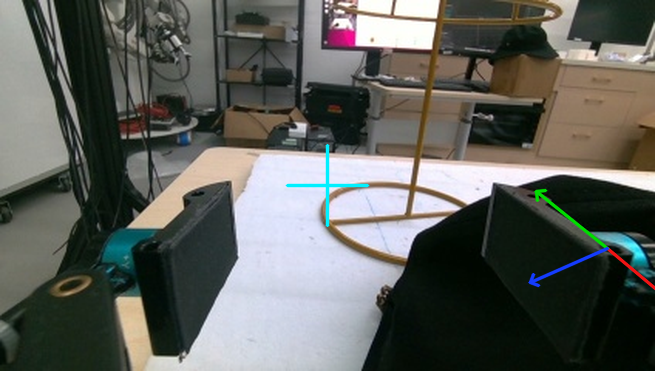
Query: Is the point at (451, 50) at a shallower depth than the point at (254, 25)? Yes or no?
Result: yes
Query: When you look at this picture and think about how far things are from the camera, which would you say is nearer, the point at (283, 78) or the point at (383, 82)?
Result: the point at (383, 82)
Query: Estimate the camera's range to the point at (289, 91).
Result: about 10 ft
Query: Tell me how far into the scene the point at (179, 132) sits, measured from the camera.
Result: about 8 ft
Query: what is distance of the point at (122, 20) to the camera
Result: about 7 ft
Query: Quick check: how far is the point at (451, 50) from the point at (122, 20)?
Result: about 7 ft
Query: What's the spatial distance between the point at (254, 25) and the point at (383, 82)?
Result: about 6 ft
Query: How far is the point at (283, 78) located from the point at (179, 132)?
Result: about 3 ft
